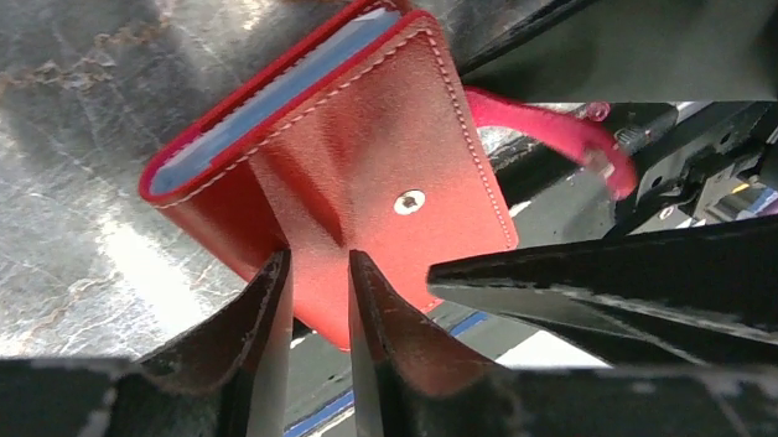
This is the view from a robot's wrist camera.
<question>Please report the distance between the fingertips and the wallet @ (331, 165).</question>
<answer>1.3 inches</answer>
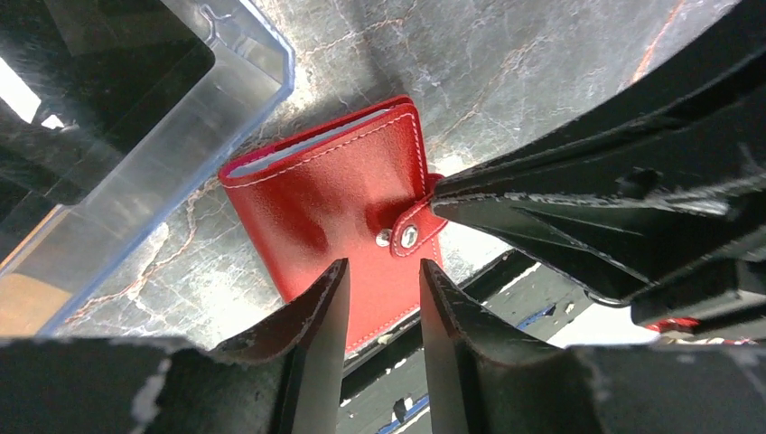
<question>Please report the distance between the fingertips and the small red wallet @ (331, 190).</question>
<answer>1.4 inches</answer>
